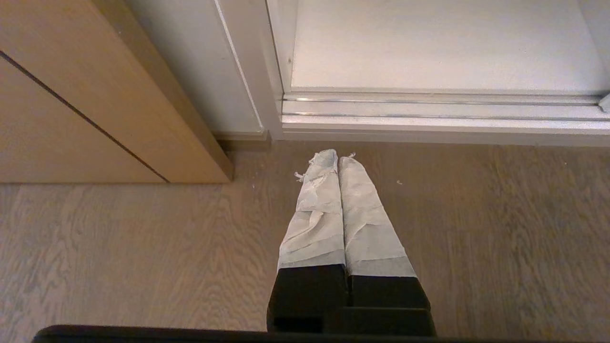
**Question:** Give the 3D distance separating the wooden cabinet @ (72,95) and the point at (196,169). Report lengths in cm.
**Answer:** approx. 28.4 cm

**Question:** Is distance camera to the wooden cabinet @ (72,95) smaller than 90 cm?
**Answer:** yep

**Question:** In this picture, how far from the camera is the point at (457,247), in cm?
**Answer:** approx. 70.3 cm

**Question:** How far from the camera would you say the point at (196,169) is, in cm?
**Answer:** approx. 68.8 cm

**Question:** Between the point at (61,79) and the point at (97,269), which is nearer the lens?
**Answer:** the point at (61,79)

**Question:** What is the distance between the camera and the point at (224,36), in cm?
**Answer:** approx. 48.7 cm

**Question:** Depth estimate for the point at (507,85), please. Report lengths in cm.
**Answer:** approx. 77.4 cm

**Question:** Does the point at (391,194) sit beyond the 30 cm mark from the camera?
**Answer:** yep

